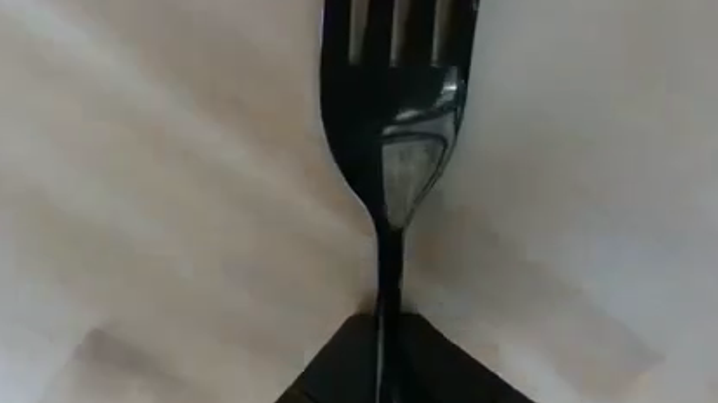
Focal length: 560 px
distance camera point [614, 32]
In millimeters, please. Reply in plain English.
Point [614, 32] sits 88 millimeters from the camera.
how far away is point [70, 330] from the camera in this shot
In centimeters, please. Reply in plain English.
From the lens, point [70, 330] is about 9.5 centimeters away.
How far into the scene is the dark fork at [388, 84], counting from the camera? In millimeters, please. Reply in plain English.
The camera sees the dark fork at [388, 84] at a depth of 85 millimeters.
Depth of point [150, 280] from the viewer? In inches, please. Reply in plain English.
Point [150, 280] is at a depth of 3.7 inches.
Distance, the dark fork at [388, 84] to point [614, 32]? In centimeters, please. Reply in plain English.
A straight line from the dark fork at [388, 84] to point [614, 32] would be 3.5 centimeters long.
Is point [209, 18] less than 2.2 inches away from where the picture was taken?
no
